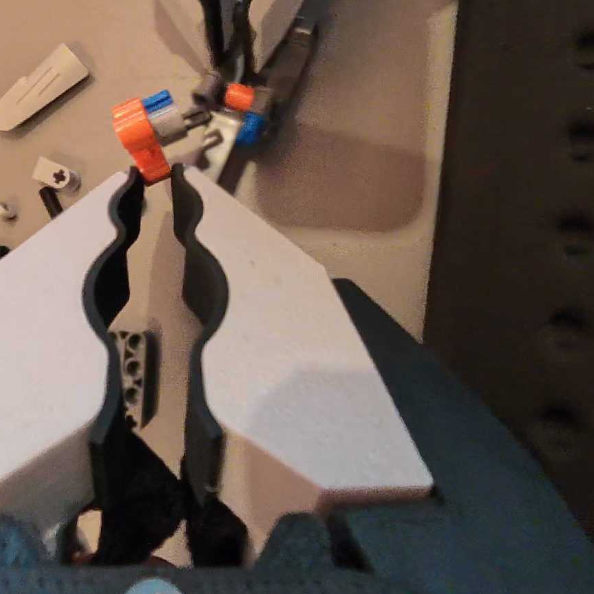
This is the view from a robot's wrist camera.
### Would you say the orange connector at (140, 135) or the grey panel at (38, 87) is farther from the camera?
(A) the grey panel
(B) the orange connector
A

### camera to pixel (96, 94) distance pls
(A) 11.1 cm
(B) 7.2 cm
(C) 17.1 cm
C

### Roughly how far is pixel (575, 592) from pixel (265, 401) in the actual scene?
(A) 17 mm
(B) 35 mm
B

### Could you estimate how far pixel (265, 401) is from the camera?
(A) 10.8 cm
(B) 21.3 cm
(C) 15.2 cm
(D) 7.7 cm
D

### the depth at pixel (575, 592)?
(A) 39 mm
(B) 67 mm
B

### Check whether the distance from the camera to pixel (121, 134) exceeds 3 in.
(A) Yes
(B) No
A

